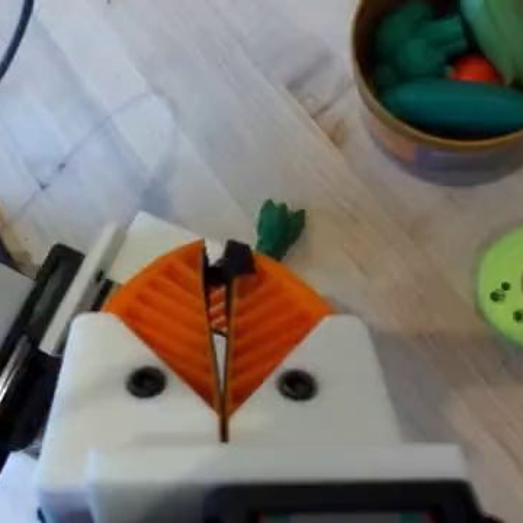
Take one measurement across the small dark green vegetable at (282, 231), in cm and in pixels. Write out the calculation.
Actual size ≈ 3.5 cm
Endpoints: (257, 223), (298, 237)
Apparent size = √((298 − 257)² + (237 − 223)²) = 43 px
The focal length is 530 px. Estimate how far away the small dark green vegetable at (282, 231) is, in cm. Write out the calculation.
Distance = focal length × actual size / apparent size = 530 × 3.5 / 43 = 43.1 cm
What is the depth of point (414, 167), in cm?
41.6
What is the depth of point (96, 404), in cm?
13.1
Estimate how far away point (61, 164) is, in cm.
50.8
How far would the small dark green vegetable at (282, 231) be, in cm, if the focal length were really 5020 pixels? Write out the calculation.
Distance = focal length × actual size / apparent size = 5020 × 3.5 / 43 = 408.6 cm
